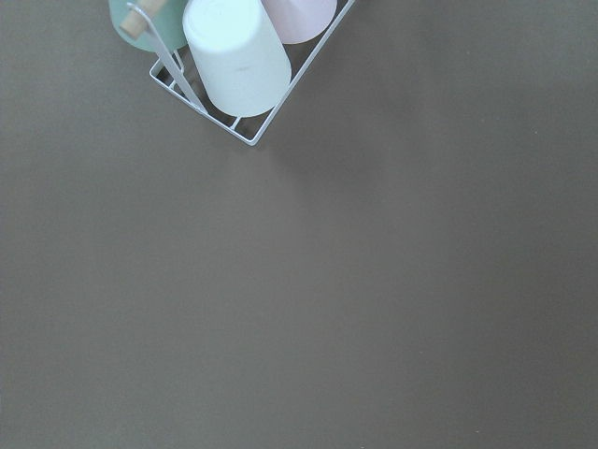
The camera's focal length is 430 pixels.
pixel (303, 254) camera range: 44 centimetres
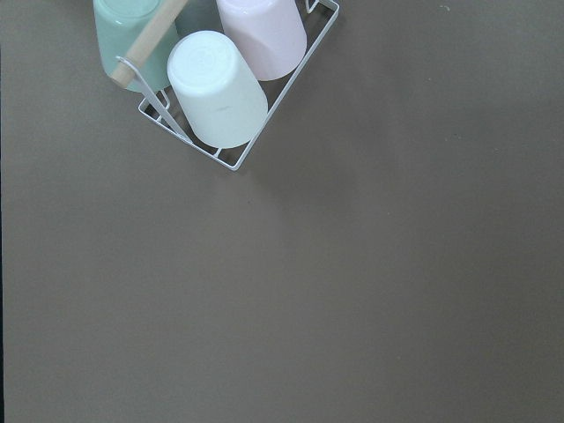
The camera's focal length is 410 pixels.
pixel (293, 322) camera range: 44 centimetres
